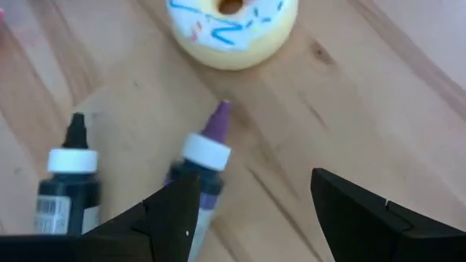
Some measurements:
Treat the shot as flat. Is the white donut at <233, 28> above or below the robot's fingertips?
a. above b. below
a
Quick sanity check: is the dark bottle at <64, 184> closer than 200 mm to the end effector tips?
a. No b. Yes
b
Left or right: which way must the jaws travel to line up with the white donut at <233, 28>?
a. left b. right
a
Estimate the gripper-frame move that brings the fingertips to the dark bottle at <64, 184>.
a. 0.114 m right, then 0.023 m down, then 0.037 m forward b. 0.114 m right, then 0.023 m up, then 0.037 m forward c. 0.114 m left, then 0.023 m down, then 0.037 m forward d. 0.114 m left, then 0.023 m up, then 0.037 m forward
c
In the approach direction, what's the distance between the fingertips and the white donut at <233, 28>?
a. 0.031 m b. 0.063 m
b
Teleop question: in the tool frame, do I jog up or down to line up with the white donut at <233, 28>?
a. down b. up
b
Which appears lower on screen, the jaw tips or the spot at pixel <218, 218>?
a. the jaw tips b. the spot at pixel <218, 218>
b
